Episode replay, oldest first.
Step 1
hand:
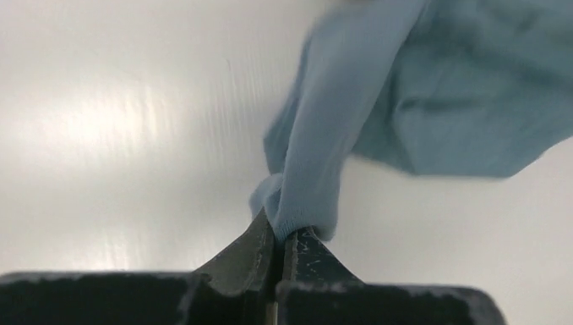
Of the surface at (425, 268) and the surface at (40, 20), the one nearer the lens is the surface at (40, 20).
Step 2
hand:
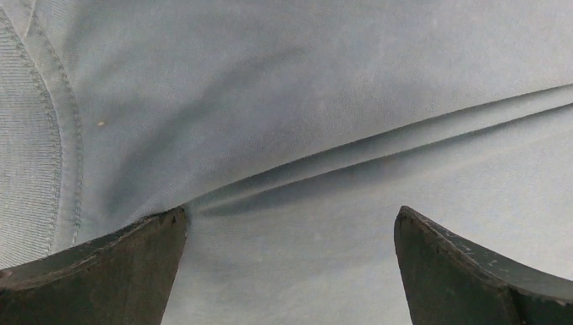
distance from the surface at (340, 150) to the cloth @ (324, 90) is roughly 28 millimetres
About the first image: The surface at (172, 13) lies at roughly 265 millimetres from the camera.
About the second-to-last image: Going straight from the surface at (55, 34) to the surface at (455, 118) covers 309 millimetres.
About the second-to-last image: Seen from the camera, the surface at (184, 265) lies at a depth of 281 millimetres.
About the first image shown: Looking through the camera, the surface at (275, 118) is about 287 millimetres away.
